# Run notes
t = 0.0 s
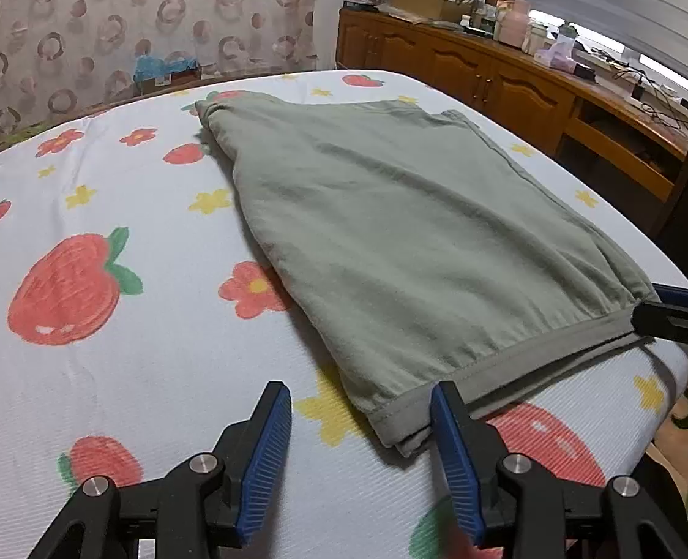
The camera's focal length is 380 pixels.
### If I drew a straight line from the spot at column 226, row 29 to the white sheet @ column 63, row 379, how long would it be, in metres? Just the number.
2.04

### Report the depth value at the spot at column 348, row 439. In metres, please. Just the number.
0.12

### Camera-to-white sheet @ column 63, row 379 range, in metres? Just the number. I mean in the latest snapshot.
0.12

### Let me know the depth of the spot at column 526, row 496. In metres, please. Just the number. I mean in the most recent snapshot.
0.06

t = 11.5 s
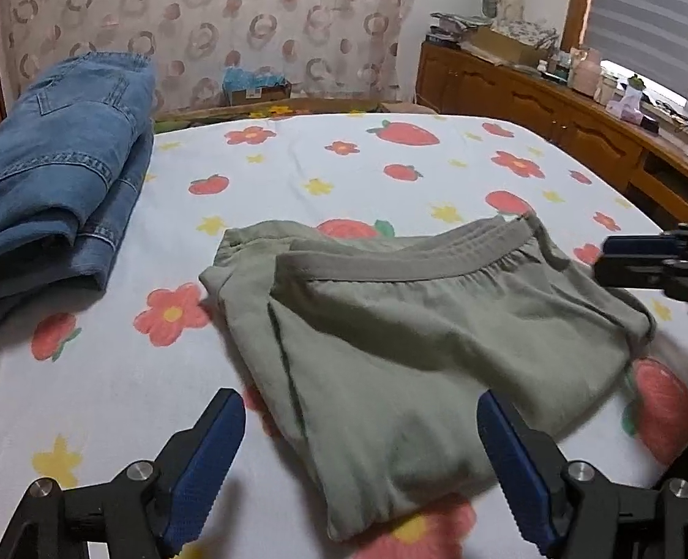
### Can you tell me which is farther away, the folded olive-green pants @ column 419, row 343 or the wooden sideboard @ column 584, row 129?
wooden sideboard

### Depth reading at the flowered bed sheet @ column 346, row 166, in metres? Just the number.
0.33

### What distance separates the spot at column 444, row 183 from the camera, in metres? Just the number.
0.32

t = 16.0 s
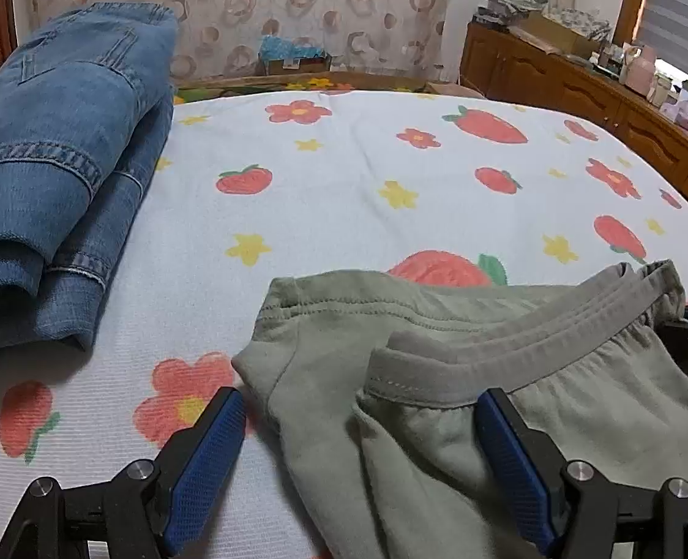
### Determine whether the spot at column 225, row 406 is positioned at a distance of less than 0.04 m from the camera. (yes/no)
no

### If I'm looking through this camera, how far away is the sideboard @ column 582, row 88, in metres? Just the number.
1.23

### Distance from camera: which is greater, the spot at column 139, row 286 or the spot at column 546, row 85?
spot at column 546, row 85

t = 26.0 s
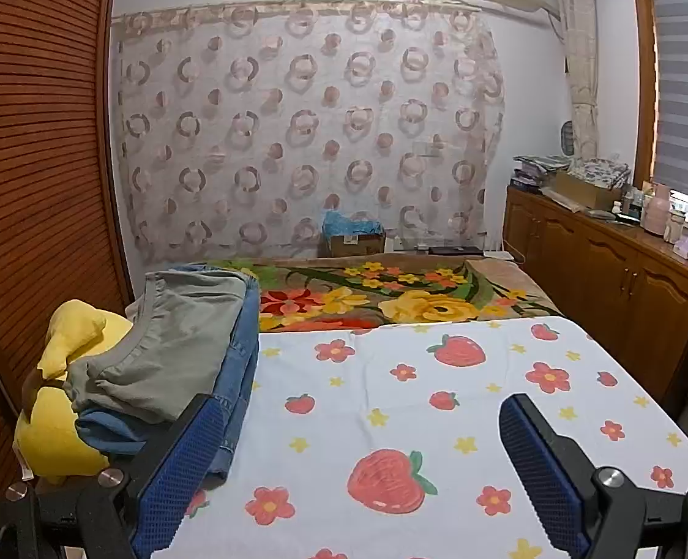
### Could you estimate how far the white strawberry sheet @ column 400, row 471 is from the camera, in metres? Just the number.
0.32

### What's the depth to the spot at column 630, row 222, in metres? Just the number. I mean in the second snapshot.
0.33

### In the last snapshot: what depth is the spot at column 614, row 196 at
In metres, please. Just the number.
1.60

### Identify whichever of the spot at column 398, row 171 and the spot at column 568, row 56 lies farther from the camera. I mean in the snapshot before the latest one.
spot at column 568, row 56

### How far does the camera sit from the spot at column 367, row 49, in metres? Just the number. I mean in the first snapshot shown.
1.77

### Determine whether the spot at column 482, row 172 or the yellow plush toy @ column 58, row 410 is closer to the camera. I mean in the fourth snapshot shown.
yellow plush toy @ column 58, row 410

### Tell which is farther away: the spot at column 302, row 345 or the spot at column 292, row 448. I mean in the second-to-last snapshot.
spot at column 302, row 345

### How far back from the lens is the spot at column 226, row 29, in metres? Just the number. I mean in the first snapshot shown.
1.58

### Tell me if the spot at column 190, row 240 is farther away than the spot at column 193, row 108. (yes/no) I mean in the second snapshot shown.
no

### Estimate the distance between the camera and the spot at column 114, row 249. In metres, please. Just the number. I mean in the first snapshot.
0.17

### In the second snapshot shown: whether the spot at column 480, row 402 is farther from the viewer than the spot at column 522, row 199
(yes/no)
no

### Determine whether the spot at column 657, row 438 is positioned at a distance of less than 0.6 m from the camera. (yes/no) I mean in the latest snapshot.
yes

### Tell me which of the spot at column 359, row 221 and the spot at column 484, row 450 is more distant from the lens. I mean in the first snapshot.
spot at column 359, row 221

